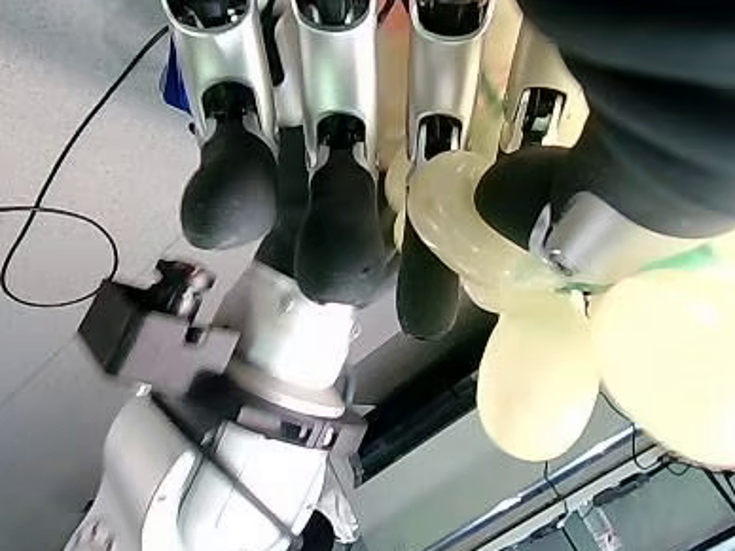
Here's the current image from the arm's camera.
Q1. dist pixel column 46, row 269 to pixel column 353, row 27? (in m) Leave out the unit.
A1. 1.278

Q2. I'd like to know which is nearer the camera: pixel column 353, row 27 or pixel column 635, row 110.
A2. pixel column 635, row 110

Q3. State how much farther from the camera pixel column 46, row 269 is than pixel column 224, row 320. (in m) Leave out the unit.
A3. 1.012

